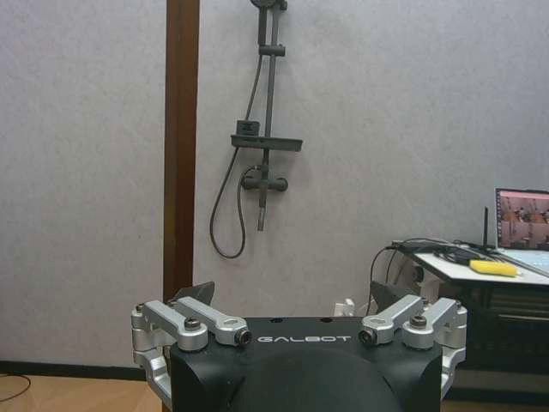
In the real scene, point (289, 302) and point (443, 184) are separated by 0.8 meters, point to point.
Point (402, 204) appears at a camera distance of 1.4 meters.
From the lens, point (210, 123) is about 1.4 meters away.
